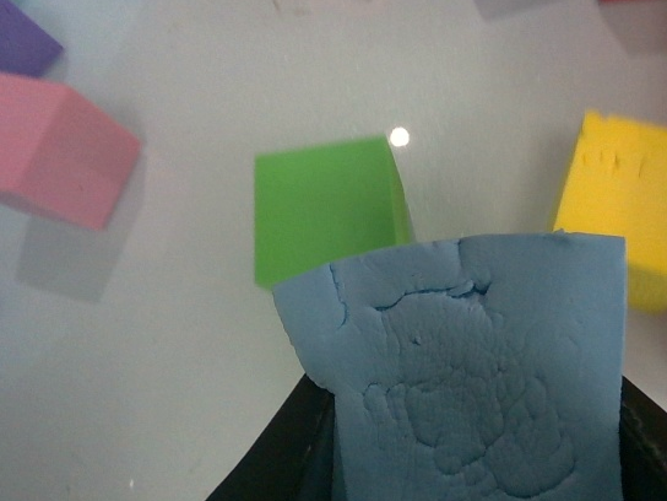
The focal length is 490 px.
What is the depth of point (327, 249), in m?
0.197
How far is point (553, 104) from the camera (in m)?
0.277
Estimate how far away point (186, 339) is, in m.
0.264
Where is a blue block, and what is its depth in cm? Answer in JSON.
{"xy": [467, 354], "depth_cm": 7.9}
